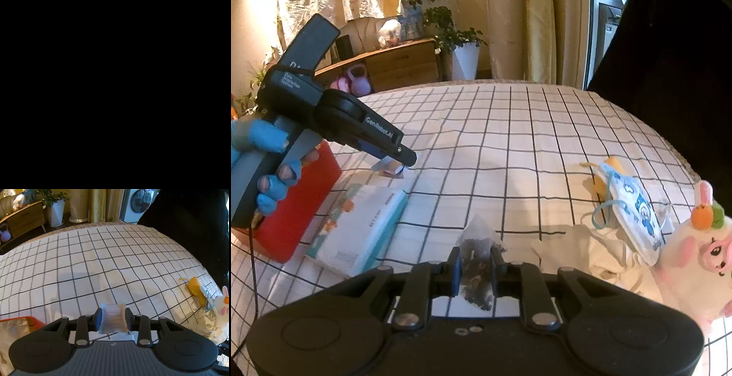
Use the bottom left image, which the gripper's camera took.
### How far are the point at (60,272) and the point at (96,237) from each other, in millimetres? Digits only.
182

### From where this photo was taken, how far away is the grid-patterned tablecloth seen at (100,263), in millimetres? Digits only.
277

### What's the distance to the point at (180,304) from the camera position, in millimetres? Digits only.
238

